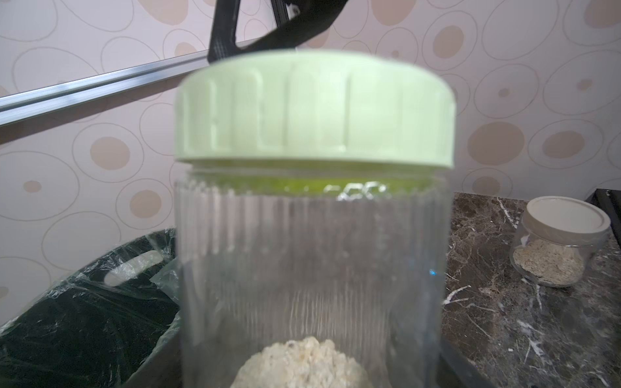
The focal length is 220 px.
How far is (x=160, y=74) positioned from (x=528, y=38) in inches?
28.31

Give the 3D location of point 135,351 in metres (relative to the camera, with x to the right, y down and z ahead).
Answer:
(-0.233, 0.196, 0.287)

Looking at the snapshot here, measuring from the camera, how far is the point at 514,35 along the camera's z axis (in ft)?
1.43

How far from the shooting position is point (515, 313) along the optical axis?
335 millimetres

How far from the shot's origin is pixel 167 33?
1.494 feet

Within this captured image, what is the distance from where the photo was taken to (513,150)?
526 mm

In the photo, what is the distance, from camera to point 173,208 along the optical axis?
20.32 inches

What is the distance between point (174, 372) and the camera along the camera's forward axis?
0.06 meters

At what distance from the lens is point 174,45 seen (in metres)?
0.47

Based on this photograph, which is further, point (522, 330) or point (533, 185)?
point (533, 185)

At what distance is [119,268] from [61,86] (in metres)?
0.29

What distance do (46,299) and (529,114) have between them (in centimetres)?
82.7

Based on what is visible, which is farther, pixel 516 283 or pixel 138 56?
pixel 138 56

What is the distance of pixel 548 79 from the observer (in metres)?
0.44

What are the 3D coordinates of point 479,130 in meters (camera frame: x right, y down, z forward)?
(0.411, -0.146, 0.543)

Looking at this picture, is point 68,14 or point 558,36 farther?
point 558,36

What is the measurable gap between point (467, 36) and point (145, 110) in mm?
692
